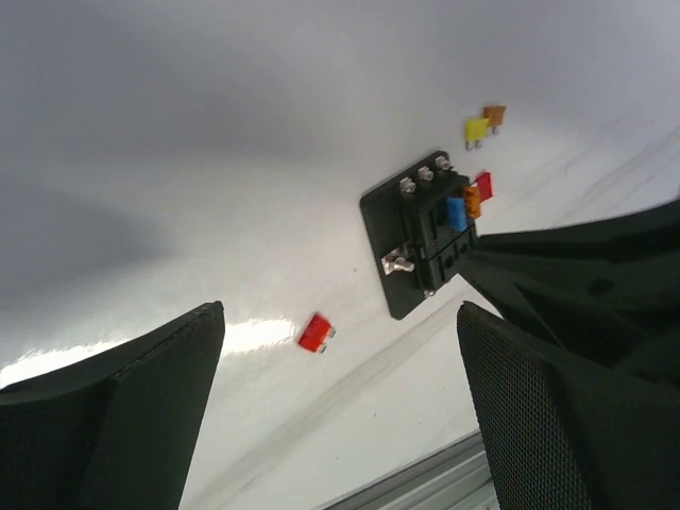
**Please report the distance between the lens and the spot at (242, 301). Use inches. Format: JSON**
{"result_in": 7.7}

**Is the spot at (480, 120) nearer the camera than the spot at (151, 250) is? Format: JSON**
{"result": false}

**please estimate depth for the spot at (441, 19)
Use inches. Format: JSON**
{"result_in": 8.9}

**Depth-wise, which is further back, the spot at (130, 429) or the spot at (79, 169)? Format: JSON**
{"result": "spot at (79, 169)"}

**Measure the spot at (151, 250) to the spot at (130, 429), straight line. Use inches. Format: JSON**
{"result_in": 3.7}

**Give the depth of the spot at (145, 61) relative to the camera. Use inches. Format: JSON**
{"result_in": 5.8}

